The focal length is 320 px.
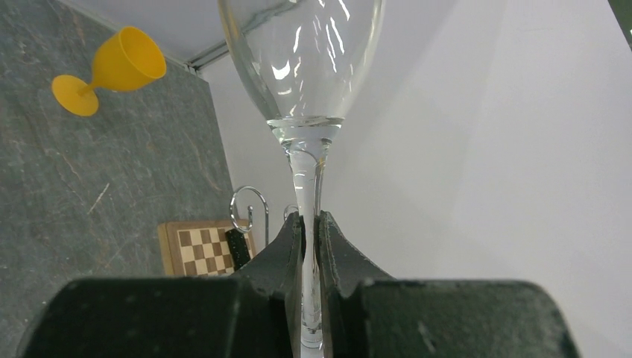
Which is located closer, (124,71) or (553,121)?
(124,71)

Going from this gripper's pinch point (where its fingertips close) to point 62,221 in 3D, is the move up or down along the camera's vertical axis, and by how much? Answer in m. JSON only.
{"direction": "down", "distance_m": 0.044}

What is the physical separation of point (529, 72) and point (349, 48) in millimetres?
736

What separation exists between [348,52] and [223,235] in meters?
0.707

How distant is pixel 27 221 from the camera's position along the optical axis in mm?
429

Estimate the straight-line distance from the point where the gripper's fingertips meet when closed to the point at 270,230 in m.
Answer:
0.739

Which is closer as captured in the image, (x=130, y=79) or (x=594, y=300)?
(x=130, y=79)

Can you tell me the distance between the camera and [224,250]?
0.743m

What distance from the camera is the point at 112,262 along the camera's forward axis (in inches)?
20.35

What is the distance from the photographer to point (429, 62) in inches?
29.23

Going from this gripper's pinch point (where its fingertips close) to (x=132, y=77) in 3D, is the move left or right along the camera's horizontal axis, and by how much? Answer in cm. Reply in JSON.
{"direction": "left", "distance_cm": 27.6}

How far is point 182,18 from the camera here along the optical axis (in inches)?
31.28

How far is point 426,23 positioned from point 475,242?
1.674 feet

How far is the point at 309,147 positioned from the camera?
118 millimetres

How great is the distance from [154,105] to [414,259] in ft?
2.245

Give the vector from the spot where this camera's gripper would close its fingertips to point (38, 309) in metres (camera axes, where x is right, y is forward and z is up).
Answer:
(-0.353, 0.260, -0.148)

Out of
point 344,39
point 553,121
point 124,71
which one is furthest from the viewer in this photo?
point 553,121

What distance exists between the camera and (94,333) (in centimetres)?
3.1

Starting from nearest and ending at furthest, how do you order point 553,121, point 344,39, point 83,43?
point 344,39 < point 83,43 < point 553,121

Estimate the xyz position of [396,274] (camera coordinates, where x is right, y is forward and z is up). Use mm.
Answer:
(191, 746, -219)

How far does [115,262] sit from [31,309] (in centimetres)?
12.5

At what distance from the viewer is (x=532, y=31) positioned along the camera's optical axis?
0.671 metres

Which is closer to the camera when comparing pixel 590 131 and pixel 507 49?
pixel 590 131

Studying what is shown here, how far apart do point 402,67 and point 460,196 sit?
0.330m

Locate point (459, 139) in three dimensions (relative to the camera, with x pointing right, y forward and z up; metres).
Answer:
(0.321, 0.711, 0.090)

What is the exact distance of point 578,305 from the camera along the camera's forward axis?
61.5 centimetres

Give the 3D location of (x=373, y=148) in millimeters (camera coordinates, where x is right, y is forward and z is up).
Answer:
(142, 780, 76)
